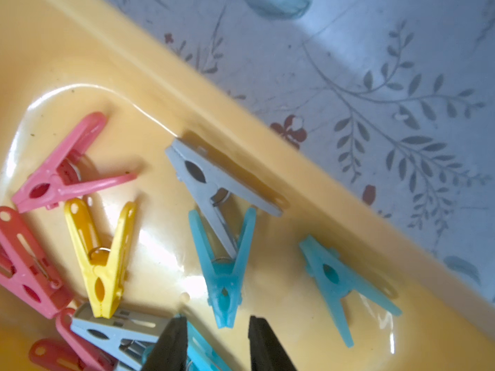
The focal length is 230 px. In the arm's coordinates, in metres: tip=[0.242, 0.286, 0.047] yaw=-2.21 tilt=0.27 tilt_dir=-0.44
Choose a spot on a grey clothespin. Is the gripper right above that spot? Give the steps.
Grey clothespin: at (209, 182)
Spot straight below the gripper: (220, 310)
Error right in the picture ~ -0.005 m
Error up in the picture ~ 0.056 m
Picture right, in the arm's axes = (cos(yaw), sin(yaw)) = (cos(-2.21), sin(-2.21)) = (-0.597, -0.803)
Picture up, in the arm's axes = (-sin(yaw), cos(yaw)) = (0.803, -0.597)
Move = error right * picture right + error up * picture up = -0.005 * (-0.597, -0.803) + 0.056 * (0.803, -0.597) = (0.048, -0.029) m
Target = tip + move = (0.242, 0.286) + (0.048, -0.029) = (0.290, 0.257) m
Distance to move = sqrt(0.048**2 + (-0.029)**2) = 0.056 m
Lined up (within 0.02 m)? 0.056 >= 0.02, so no
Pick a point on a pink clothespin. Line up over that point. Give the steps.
Pink clothespin: at (53, 183)
Spot straight below the gripper: (220, 310)
Error right in the picture ~ -0.073 m
Error up in the picture ~ 0.054 m
Picture right, in the arm's axes = (cos(yaw), sin(yaw)) = (cos(-2.21), sin(-2.21)) = (-0.597, -0.803)
Picture up, in the arm's axes = (-sin(yaw), cos(yaw)) = (0.803, -0.597)
Move = error right * picture right + error up * picture up = -0.073 * (-0.597, -0.803) + 0.054 * (0.803, -0.597) = (0.087, 0.026) m
Target = tip + move = (0.242, 0.286) + (0.087, 0.026) = (0.329, 0.312) m
Distance to move = sqrt(0.087**2 + 0.026**2) = 0.091 m
Lined up already (within 0.02 m)? 0.091 >= 0.02, so no
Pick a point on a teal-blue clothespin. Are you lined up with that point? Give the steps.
Teal-blue clothespin: at (337, 279)
Spot straight below the gripper: (220, 310)
Error right in the picture ~ 0.054 m
Error up in the picture ~ 0.013 m
Picture right, in the arm's axes = (cos(yaw), sin(yaw)) = (cos(-2.21), sin(-2.21)) = (-0.597, -0.803)
Picture up, in the arm's axes = (-sin(yaw), cos(yaw)) = (0.803, -0.597)
Move = error right * picture right + error up * picture up = 0.054 * (-0.597, -0.803) + 0.013 * (0.803, -0.597) = (-0.022, -0.051) m
Target = tip + move = (0.242, 0.286) + (-0.022, -0.051) = (0.220, 0.235) m
Distance to move = sqrt((-0.022)**2 + (-0.051)**2) = 0.056 m
Lined up (within 0.02 m)? 0.056 >= 0.02, so no
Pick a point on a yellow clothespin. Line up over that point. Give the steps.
Yellow clothespin: at (102, 262)
Spot straight below the gripper: (220, 310)
Error right in the picture ~ -0.057 m
Error up in the picture ~ 0.019 m
Picture right, in the arm's axes = (cos(yaw), sin(yaw)) = (cos(-2.21), sin(-2.21)) = (-0.597, -0.803)
Picture up, in the arm's axes = (-sin(yaw), cos(yaw)) = (0.803, -0.597)
Move = error right * picture right + error up * picture up = -0.057 * (-0.597, -0.803) + 0.019 * (0.803, -0.597) = (0.049, 0.034) m
Target = tip + move = (0.242, 0.286) + (0.049, 0.034) = (0.291, 0.320) m
Distance to move = sqrt(0.049**2 + 0.034**2) = 0.060 m
Lined up already (within 0.02 m)? 0.060 >= 0.02, so no
